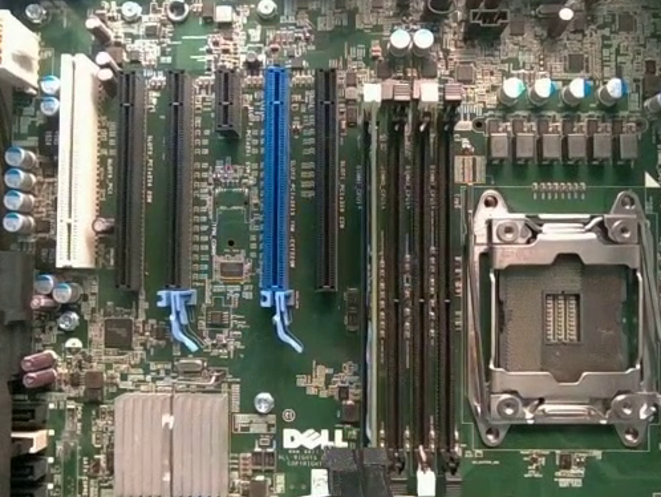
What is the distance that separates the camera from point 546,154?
21.1 centimetres

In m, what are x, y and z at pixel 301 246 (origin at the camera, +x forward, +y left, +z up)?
(0.218, 0.012, 0.001)

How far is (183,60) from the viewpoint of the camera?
225 mm

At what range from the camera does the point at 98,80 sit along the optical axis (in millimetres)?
215

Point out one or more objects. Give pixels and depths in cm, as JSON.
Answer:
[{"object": "DELL motherboard", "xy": [240, 376], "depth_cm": 21.5}]

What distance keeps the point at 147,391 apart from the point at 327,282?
88 mm

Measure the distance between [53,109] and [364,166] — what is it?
13.1 cm

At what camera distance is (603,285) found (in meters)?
0.210

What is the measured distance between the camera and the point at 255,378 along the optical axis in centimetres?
21.5

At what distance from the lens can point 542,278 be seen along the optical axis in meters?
0.211

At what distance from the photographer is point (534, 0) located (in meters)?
0.221

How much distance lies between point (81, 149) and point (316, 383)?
5.38 inches

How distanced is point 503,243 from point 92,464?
0.193m

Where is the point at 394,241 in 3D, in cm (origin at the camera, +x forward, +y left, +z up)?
(21.6, -2.6, 0.3)

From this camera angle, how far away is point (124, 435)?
204 millimetres
